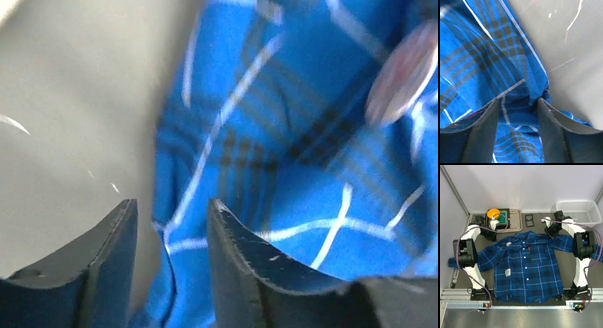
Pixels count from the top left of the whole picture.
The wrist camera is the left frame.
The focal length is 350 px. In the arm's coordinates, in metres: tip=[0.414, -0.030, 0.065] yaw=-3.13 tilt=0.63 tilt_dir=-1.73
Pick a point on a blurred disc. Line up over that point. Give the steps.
Blurred disc: at (407, 73)
Going straight down, the gripper lands at: (160, 177)
Error right in the picture ≈ 0.113 m
Error up in the picture ≈ 0.057 m
Picture right, in the arm's axes = (cos(yaw), sin(yaw)) = (cos(-3.13), sin(-3.13)) = (-1.000, -0.012)
Picture up, in the arm's axes = (-sin(yaw), cos(yaw)) = (0.012, -1.000)
Move = error right · picture right + error up · picture up = 0.113 · (-1.000, -0.012) + 0.057 · (0.012, -1.000) = (-0.112, -0.058) m
New position = tip + move = (0.414, -0.030) + (-0.112, -0.058) = (0.302, -0.088) m
Distance to move = √((-0.112)² + (-0.058)²) = 0.126 m
Lined up already (within 0.02 m)? 0.126 ≥ 0.02, so no
